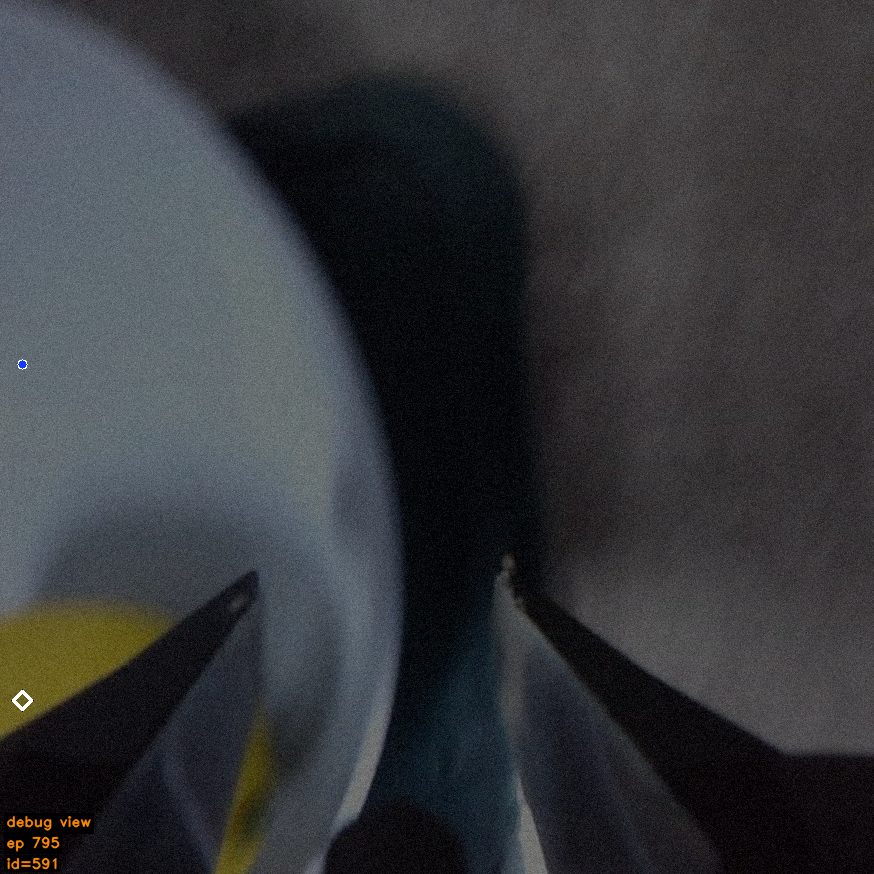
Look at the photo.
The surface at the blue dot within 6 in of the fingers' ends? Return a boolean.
True
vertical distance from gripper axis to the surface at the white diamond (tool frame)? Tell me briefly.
Looks like 0.6 in down.
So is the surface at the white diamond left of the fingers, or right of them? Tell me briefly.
Left, no doubt.
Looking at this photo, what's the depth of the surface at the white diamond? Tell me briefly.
About 5.2 in from the camera.
